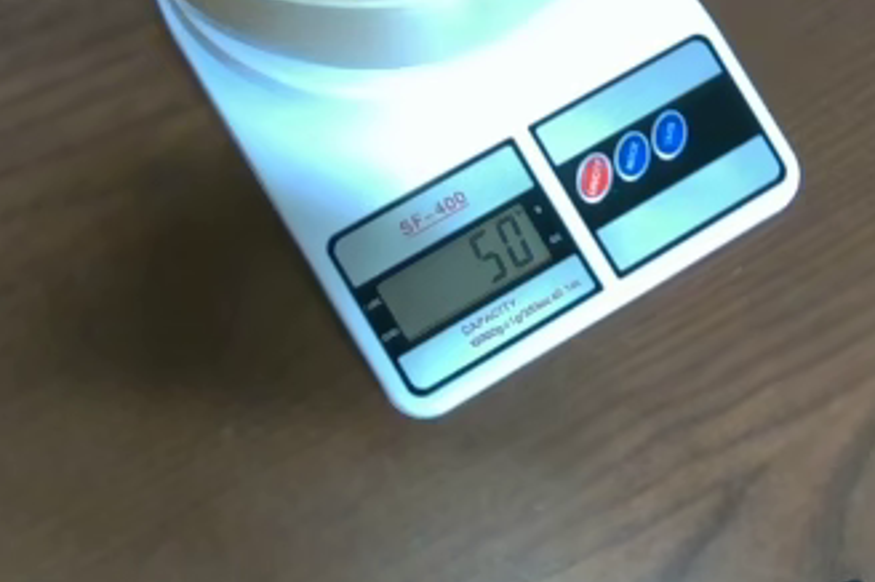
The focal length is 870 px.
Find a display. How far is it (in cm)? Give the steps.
Position in the image: (500, 252)
Edges: (393, 314), (535, 230)
Size in the image = sqrt((535 - 393)^2 + (314 - 230)^2) = 165 px
Physical size ≈ 5.2 cm
Depth = focal length * physical size / size in the image = 870 * 5.2 / 165 = 27.4 cm
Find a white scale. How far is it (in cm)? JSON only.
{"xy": [510, 180], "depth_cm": 27.1}
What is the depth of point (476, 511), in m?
0.272
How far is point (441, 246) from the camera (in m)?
0.267
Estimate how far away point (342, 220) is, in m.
0.264
